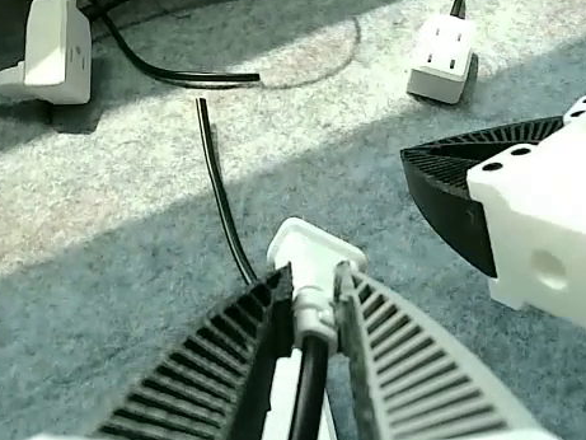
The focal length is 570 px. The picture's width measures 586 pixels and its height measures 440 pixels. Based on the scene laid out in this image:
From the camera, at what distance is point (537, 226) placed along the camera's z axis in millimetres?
130

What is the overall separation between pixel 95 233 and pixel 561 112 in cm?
24.0

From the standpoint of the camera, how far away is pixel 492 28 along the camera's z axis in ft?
1.09

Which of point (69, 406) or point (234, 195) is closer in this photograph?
point (69, 406)

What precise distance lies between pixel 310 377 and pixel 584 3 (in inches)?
12.97

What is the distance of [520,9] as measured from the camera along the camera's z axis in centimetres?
34.0

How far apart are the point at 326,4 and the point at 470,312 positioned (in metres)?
0.21

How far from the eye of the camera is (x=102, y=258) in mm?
258

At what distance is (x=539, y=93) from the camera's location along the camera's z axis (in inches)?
11.92

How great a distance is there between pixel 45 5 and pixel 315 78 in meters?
0.14

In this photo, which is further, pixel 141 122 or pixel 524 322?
pixel 141 122

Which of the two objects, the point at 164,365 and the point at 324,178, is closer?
the point at 164,365

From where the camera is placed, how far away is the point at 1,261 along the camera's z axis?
259 millimetres

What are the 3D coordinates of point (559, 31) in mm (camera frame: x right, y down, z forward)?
(158, -112, 329)

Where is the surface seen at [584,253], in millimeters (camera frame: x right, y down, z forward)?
(63, 7, 122)

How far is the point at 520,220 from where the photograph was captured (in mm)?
134

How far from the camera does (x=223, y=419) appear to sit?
8.9 cm

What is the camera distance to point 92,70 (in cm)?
32.1

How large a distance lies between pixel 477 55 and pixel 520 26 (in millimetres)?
40

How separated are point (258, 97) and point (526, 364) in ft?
0.61

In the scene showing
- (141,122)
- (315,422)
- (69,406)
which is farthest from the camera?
(141,122)

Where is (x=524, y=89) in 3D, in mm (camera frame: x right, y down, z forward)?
(126, -71, 304)

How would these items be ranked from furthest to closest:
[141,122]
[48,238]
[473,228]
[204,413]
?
1. [141,122]
2. [48,238]
3. [473,228]
4. [204,413]
